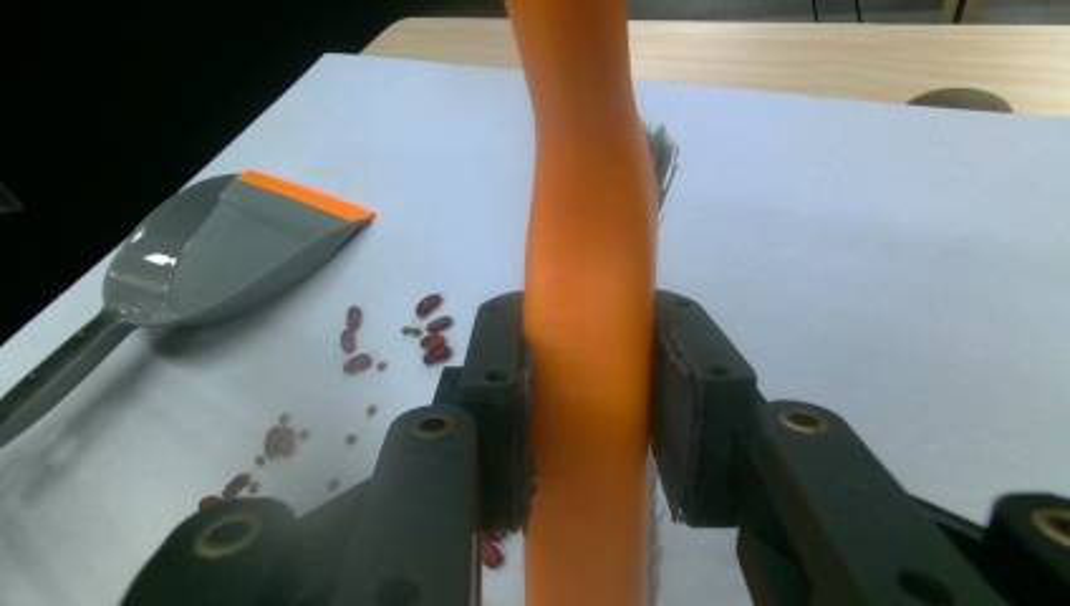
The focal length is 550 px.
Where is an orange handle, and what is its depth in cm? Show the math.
Location: (591, 225)
Edge pixels: (525, 304), (651, 300)
Apparent size = sqrt((651 - 525)^2 + (304 - 300)^2) = 126 px
Real size ≈ 2.1 cm
Distance from the camera = focal length * real size / apparent size = 550 * 2.1 / 126 = 9.2 cm
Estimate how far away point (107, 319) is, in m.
0.340
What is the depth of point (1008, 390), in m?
0.192
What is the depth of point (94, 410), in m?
0.351
